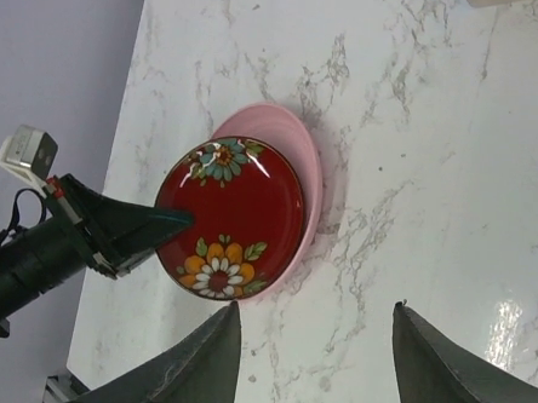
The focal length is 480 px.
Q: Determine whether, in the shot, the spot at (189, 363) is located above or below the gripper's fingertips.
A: Below
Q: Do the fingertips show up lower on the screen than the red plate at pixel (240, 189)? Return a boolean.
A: True
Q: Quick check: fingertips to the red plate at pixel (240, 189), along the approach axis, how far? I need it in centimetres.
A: 26.5
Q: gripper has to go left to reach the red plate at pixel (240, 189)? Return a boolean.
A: True
